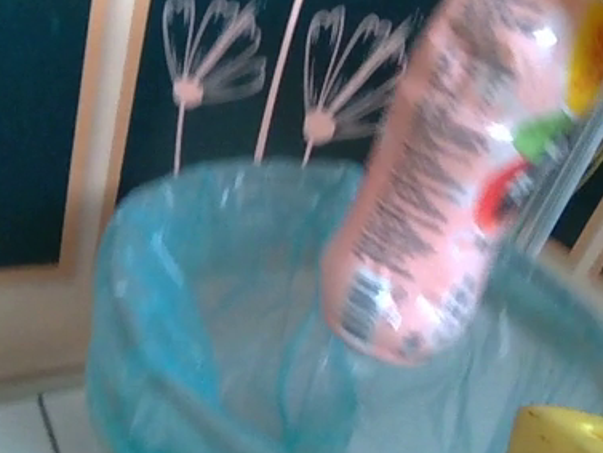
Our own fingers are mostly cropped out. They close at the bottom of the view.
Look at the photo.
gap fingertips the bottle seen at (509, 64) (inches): 7.0
